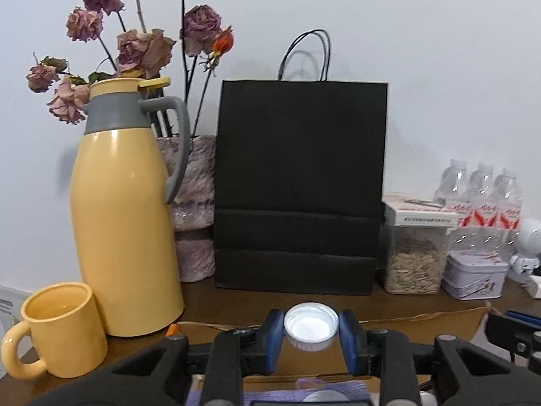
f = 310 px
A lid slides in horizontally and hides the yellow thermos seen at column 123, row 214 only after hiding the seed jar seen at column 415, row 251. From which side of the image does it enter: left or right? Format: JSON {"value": "right"}
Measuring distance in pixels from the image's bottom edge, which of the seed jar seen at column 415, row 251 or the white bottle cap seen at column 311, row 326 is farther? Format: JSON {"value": "the seed jar"}
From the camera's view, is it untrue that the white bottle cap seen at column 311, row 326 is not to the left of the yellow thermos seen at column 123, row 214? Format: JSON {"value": "no"}
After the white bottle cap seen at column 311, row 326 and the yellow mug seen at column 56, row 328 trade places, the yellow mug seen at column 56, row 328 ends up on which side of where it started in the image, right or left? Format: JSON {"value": "right"}
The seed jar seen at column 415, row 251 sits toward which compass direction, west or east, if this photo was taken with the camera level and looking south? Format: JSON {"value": "west"}
